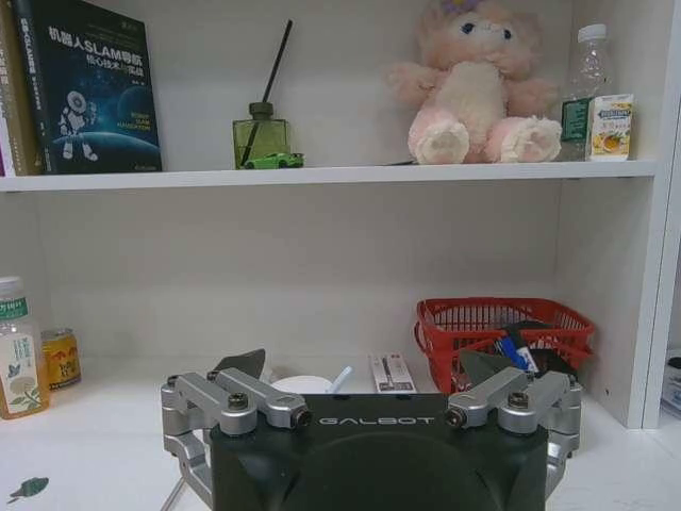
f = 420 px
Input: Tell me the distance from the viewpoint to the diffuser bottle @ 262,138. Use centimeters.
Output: 70cm
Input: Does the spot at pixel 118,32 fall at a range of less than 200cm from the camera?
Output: yes
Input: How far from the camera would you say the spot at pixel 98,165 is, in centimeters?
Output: 63cm
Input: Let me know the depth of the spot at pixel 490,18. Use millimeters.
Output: 598mm
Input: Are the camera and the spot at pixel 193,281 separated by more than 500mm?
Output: yes
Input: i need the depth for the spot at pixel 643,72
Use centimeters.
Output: 51cm
